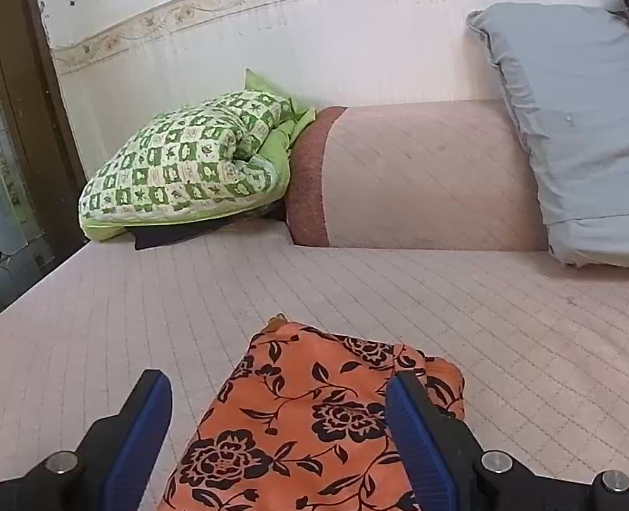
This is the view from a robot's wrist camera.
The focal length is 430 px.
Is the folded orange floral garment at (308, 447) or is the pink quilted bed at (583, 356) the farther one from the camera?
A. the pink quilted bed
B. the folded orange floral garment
A. the pink quilted bed
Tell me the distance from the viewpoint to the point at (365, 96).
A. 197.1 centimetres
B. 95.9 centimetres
B. 95.9 centimetres
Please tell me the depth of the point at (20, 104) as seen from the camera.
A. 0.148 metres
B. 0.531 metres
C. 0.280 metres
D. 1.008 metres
D. 1.008 metres
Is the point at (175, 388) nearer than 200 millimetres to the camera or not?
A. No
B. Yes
A. No
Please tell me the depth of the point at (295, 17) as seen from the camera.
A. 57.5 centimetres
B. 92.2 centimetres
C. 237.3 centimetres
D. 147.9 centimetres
B. 92.2 centimetres
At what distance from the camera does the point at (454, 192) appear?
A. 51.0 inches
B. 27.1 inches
B. 27.1 inches
